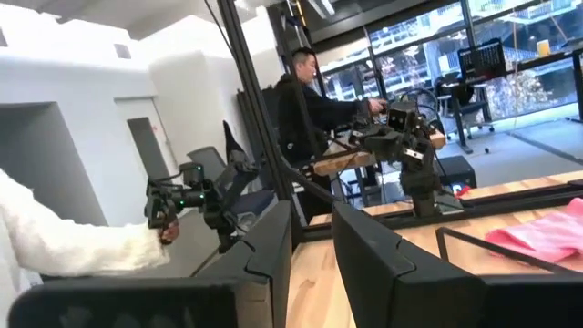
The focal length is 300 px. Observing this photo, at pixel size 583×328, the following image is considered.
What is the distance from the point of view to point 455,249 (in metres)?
0.61

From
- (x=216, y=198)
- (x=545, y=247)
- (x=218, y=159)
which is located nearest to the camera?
(x=545, y=247)

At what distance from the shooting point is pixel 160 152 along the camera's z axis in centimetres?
437.8

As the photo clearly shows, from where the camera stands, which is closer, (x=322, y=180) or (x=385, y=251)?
(x=385, y=251)

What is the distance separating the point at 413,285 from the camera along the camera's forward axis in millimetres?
57

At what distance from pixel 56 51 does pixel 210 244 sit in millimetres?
2870

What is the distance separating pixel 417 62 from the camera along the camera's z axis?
4.26 m

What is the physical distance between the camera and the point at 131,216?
3.73m

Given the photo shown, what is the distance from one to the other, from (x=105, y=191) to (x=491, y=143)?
5012mm

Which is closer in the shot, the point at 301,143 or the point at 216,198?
the point at 216,198

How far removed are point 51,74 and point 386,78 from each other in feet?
14.07

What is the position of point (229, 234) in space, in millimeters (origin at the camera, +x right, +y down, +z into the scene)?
(-193, 225, 947)

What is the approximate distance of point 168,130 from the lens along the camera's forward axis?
178.96 inches

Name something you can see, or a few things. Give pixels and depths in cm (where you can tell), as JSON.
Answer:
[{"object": "white sleeve", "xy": [74, 246]}, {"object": "pink cloth", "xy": [547, 231], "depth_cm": 56.0}]

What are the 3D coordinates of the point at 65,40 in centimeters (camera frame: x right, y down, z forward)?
(-269.8, -148.0, 353.5)

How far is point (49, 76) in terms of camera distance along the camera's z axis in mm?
3288

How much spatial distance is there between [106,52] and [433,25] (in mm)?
4511

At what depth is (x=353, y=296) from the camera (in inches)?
3.40
